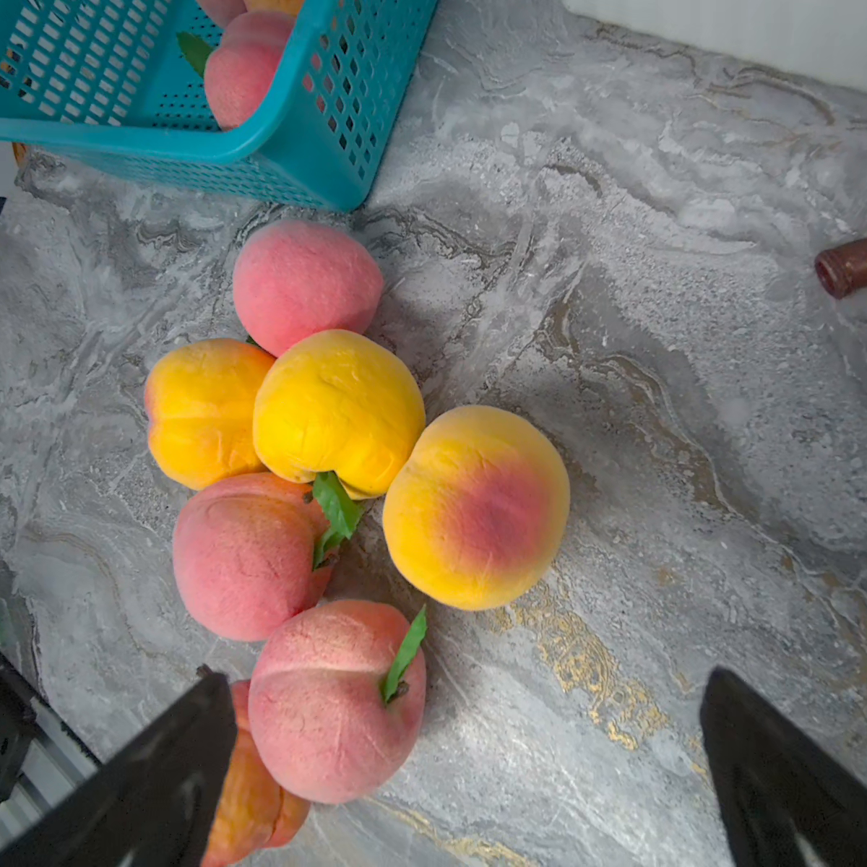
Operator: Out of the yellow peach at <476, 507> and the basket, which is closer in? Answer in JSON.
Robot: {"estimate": "yellow peach"}
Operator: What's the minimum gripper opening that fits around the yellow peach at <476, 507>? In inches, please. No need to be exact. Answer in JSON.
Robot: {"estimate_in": 3}
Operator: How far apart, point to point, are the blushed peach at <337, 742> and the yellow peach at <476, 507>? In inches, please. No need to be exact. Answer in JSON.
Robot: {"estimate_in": 4}
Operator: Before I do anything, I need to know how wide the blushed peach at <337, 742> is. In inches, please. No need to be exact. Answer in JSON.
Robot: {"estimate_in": 3}
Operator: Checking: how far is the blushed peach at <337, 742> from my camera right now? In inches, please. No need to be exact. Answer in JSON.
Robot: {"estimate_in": 7}
